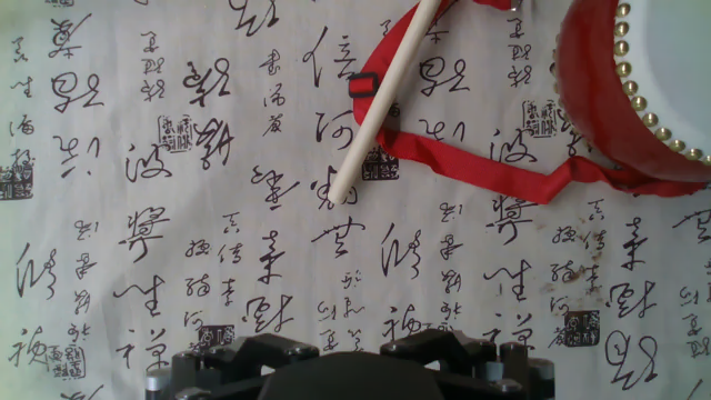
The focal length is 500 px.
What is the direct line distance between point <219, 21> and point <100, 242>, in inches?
My estimate is 8in.
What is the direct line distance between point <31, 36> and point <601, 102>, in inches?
My estimate is 18in.
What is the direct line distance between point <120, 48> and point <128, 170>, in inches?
My estimate is 4in.
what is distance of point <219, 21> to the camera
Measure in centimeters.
Depth: 42cm.
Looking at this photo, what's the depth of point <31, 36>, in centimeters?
Depth: 42cm.
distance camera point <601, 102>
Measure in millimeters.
About 342mm.
